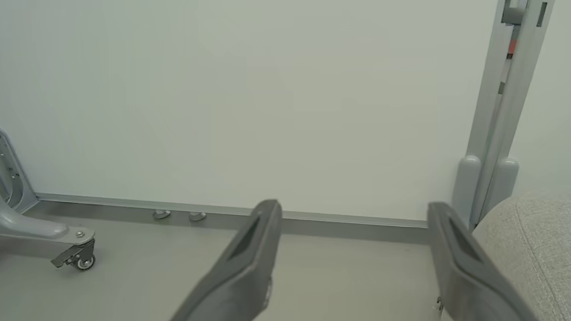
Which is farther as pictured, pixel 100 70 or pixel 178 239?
pixel 178 239

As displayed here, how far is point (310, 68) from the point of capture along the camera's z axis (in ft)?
2.049

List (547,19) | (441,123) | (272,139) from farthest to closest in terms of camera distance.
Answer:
(272,139)
(441,123)
(547,19)

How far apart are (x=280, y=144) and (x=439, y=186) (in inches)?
12.48

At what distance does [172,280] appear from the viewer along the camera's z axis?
0.738 metres

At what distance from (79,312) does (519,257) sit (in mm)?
718

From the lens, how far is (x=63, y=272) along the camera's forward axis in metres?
0.782

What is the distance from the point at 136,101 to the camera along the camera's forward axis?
0.733 metres

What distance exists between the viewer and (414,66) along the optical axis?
58.1 centimetres

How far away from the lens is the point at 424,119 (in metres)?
0.616

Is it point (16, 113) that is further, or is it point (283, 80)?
point (16, 113)

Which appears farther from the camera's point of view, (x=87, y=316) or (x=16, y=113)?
(x=16, y=113)

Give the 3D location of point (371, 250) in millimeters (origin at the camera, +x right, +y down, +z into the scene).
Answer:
(184, 195, 761)

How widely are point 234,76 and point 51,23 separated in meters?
0.329

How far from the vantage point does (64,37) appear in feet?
2.309

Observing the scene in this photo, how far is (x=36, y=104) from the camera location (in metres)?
0.787

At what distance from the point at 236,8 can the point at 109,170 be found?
1.482ft

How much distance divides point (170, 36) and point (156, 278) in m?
0.453

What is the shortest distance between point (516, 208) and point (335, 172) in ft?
1.268

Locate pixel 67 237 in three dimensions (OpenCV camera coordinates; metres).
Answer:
(-0.424, 0.152, 0.769)

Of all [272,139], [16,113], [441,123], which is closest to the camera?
[441,123]

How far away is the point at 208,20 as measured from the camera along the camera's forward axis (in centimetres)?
63.0

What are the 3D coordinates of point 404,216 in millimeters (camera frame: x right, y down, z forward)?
(244, 115, 719)
